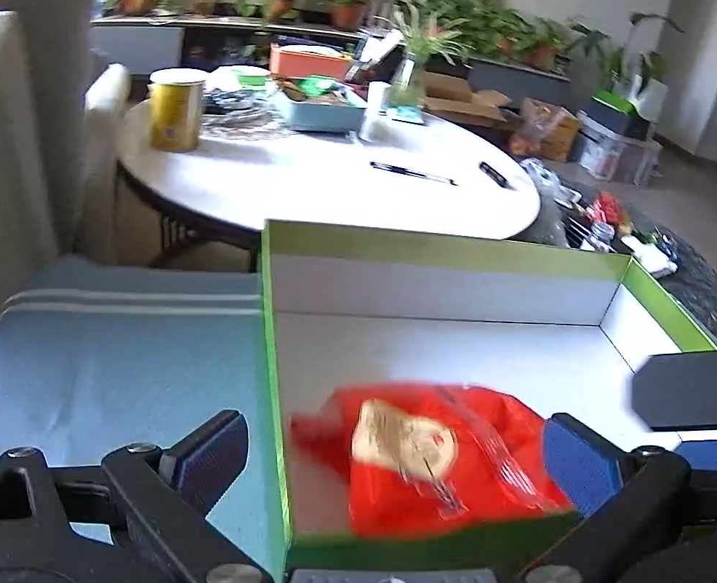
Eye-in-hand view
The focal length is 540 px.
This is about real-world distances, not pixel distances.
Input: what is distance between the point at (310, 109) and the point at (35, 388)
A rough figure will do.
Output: Best guess: 77 centimeters.
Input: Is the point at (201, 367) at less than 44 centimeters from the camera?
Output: yep
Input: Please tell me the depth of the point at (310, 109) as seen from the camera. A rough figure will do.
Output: Its depth is about 92 centimeters.
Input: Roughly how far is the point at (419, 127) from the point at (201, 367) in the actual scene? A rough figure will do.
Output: I get 94 centimeters.
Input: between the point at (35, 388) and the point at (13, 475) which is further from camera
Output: The point at (35, 388) is deeper.
